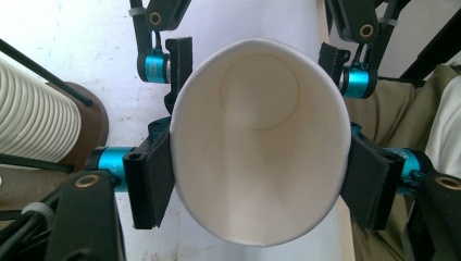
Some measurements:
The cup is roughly 2.4 inches across.
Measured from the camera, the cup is 5.0 inches away.
